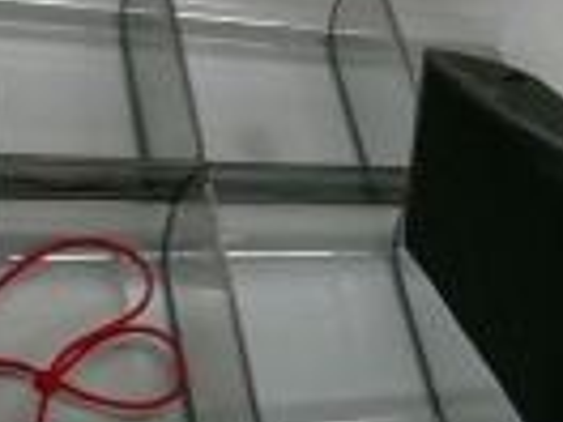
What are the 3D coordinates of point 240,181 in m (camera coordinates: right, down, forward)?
(-0.009, -0.007, 0.205)

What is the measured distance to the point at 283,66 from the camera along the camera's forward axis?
0.236 m

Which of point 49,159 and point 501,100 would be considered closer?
point 501,100

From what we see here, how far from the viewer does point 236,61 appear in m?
0.229

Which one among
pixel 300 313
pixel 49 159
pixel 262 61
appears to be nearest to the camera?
pixel 49 159

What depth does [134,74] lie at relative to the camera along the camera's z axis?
0.685 feet

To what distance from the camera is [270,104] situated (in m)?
0.229

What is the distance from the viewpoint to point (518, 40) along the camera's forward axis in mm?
271

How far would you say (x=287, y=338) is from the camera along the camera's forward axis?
202 millimetres

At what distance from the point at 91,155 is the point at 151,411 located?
0.183 feet

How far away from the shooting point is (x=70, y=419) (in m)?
0.172

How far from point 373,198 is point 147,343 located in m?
0.066

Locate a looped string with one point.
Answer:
(74, 351)

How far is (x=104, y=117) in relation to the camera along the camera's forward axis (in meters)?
0.204

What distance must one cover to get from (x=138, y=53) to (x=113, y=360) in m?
0.070

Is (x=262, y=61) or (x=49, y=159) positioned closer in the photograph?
(x=49, y=159)

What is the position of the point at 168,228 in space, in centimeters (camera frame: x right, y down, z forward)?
(-2.4, 0.3, 19.2)

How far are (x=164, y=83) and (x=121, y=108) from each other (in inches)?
0.71
